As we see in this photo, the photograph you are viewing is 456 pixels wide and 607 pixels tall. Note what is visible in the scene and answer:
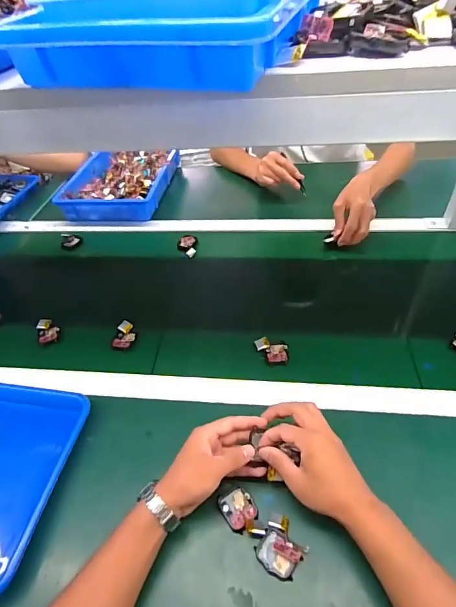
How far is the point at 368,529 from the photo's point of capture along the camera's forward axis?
1.206ft

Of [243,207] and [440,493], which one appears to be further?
[243,207]

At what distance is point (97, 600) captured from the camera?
36.8cm

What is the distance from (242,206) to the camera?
100.0cm

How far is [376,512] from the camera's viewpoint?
1.233 feet

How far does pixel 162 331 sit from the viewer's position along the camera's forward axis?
2.118ft

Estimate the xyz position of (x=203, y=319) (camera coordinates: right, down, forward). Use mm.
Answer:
(-41, 27, 642)

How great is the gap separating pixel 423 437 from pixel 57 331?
59.6cm

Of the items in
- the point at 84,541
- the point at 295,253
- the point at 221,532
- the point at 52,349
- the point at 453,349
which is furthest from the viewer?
the point at 295,253

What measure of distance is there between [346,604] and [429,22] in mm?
536

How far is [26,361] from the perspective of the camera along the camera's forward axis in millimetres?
656

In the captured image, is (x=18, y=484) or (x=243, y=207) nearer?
(x=18, y=484)

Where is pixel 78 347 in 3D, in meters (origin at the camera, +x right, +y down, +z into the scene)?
(-0.257, 0.076, 0.653)

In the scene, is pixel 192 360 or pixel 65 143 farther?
pixel 192 360

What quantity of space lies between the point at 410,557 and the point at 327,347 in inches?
12.35

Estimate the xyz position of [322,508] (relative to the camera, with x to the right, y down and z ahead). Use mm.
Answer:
(96, 208, 384)

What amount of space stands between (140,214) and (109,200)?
0.283 feet

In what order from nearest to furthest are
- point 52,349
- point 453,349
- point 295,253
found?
1. point 453,349
2. point 52,349
3. point 295,253

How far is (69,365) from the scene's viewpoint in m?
0.648

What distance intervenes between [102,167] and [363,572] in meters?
1.066

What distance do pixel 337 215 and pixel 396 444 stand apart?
0.461 m

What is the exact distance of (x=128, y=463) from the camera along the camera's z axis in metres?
0.549

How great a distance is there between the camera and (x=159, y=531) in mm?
402
